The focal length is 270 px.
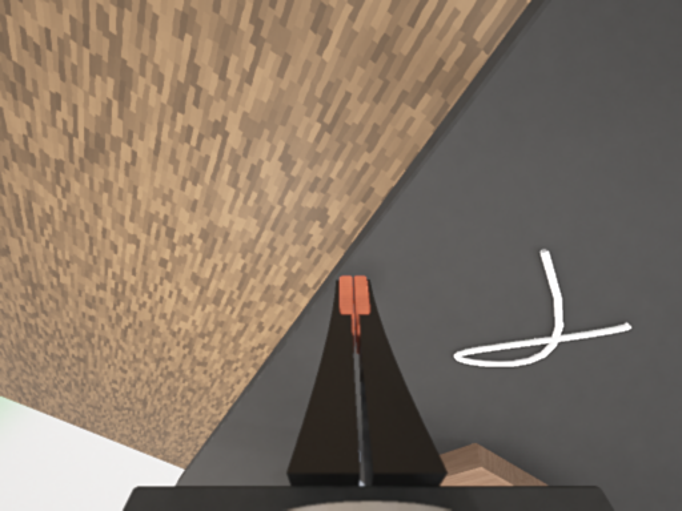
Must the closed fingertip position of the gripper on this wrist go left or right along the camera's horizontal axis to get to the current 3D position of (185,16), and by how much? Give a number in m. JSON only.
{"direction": "left", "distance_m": 0.531}

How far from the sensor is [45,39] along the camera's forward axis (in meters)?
1.02

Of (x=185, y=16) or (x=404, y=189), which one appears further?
(x=185, y=16)

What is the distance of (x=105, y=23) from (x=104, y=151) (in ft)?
1.66

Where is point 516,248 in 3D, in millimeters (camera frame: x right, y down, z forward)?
(118, -5, 181)

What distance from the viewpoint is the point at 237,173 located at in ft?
3.88

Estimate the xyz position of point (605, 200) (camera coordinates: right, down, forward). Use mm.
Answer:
(154, -32, 157)

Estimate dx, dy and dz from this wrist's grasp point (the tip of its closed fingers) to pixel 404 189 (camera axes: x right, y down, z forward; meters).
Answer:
(0.035, -0.057, 0.039)

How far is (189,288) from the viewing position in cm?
162.8

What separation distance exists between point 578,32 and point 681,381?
0.28 m

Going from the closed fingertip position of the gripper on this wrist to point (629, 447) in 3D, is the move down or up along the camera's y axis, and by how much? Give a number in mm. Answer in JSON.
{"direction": "down", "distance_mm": 182}

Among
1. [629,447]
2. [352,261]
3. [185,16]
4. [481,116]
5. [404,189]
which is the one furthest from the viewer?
[185,16]

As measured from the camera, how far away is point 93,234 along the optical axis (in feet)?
4.99

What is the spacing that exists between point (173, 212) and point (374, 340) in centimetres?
153.3

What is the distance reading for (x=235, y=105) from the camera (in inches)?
40.80

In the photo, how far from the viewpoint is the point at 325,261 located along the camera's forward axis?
53.54 inches

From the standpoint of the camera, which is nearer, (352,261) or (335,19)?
(352,261)

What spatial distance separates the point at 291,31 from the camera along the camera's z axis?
88.6 centimetres

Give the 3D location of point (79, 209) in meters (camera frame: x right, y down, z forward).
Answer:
(-1.399, -0.246, 1.439)

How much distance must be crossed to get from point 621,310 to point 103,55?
158.7cm

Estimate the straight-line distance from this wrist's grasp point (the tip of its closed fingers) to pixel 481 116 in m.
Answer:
0.11

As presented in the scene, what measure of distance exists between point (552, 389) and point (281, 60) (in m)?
1.13

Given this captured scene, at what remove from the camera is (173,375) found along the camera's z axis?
2229mm

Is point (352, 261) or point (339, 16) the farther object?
point (339, 16)

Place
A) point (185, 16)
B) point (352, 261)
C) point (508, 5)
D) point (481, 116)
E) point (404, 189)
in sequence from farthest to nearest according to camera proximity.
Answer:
point (185, 16), point (508, 5), point (352, 261), point (404, 189), point (481, 116)

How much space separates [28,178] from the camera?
138.4 centimetres
